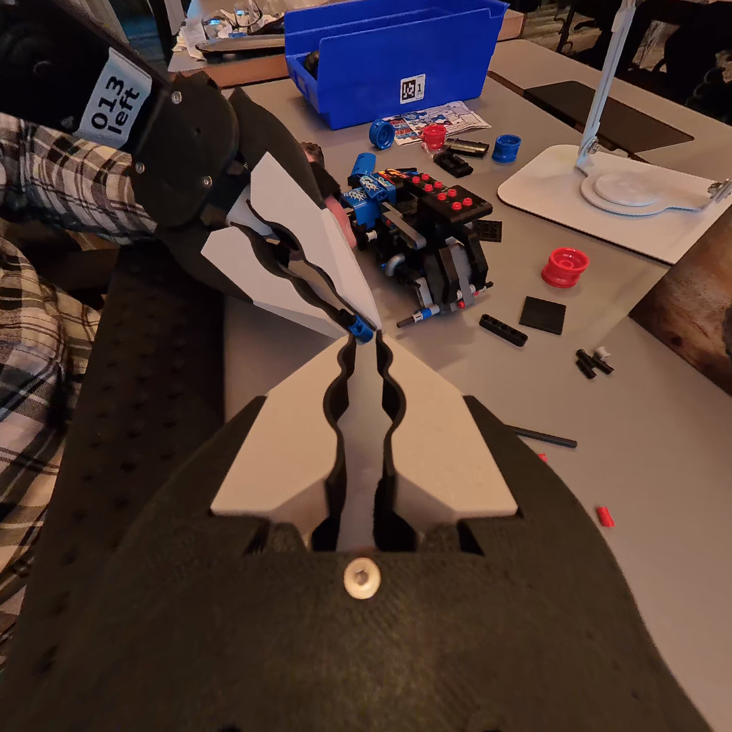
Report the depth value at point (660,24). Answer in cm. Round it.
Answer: 178 centimetres.
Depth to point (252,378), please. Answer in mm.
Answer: 242 millimetres.
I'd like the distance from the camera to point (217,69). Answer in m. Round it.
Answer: 0.60 metres.
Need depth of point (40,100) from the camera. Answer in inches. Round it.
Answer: 5 inches.
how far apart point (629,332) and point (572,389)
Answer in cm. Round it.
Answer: 8 centimetres.
